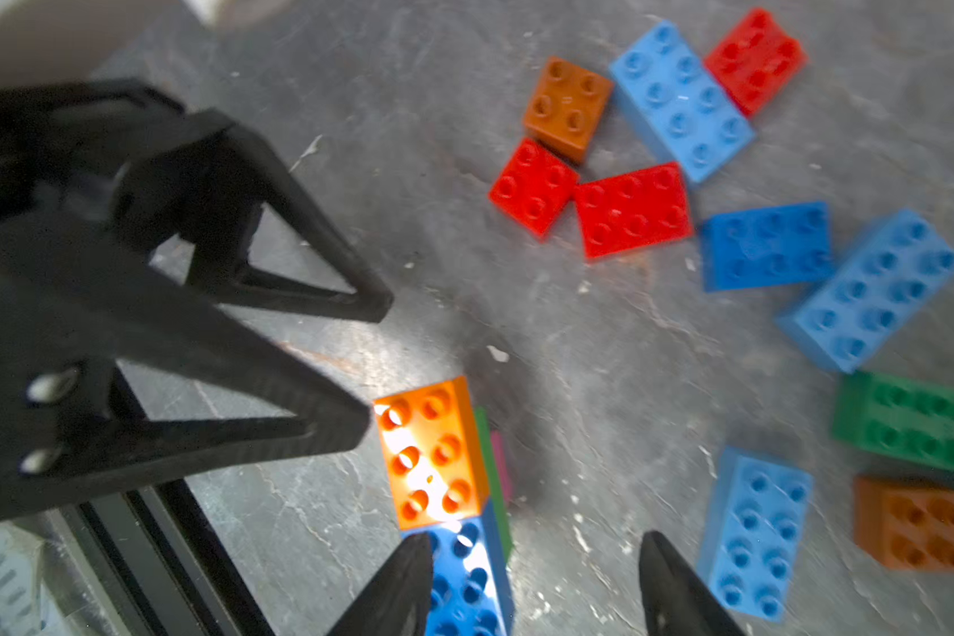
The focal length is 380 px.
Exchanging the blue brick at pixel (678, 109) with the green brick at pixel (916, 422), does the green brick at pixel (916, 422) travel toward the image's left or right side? left
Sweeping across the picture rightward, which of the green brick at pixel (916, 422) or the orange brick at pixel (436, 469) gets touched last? the green brick
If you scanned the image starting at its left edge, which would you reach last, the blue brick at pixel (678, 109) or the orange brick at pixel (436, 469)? the blue brick
